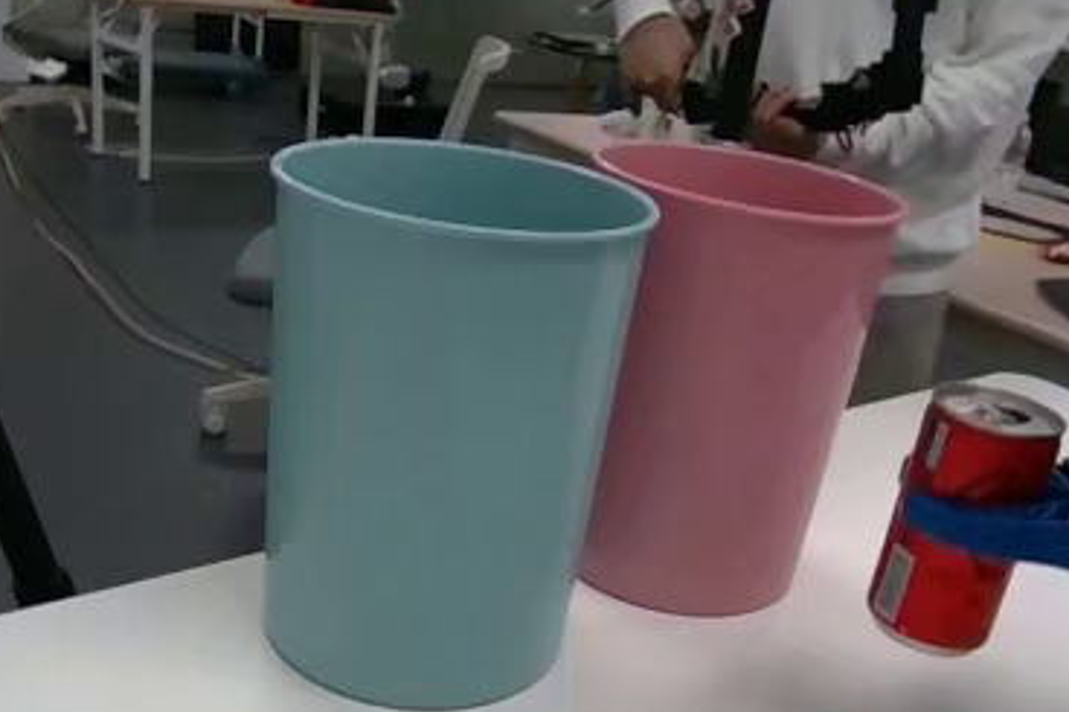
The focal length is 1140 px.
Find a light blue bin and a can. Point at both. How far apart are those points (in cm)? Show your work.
Light blue bin: pixel (442, 376), depth ≈ 38.5 cm
Can: pixel (962, 440), depth ≈ 41.7 cm
Difference in the image plane ≈ 18.9 cm
Depth difference = 41.7 − 38.5 = 3.2 cm
Total distance = √(difference in the image plane² + depth difference²) = √(18.9² + 3.2²) = 19.2 cm
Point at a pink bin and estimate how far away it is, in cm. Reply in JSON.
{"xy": [753, 312], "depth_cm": 48.2}
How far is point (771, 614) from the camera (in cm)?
57.4
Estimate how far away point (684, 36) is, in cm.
125.3
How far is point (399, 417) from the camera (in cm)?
39.4
